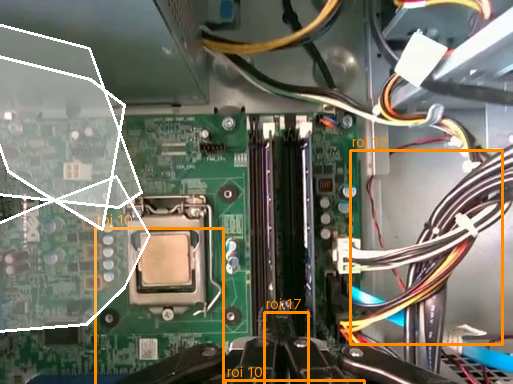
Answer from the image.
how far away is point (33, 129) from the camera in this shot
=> The depth of point (33, 129) is 0.197 meters.
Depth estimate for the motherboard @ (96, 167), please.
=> Relative to the camera, the motherboard @ (96, 167) sits at a depth of 0.196 meters.
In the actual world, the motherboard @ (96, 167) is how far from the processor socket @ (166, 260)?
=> distance from the motherboard @ (96, 167) to the processor socket @ (166, 260) is roughly 0.073 meters
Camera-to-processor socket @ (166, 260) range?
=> Looking through the camera, the processor socket @ (166, 260) is about 0.190 meters away.
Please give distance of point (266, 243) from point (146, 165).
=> The straight-line distance between point (266, 243) and point (146, 165) is 0.088 meters.
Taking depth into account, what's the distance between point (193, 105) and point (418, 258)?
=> Measured point to point, point (193, 105) and point (418, 258) are 0.157 meters apart.
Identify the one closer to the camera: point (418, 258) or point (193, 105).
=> For point (418, 258) versus point (193, 105), closer to the camera is point (418, 258).
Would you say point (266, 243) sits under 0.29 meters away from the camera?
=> yes
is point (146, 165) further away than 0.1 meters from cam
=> yes
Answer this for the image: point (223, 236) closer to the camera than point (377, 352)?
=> no
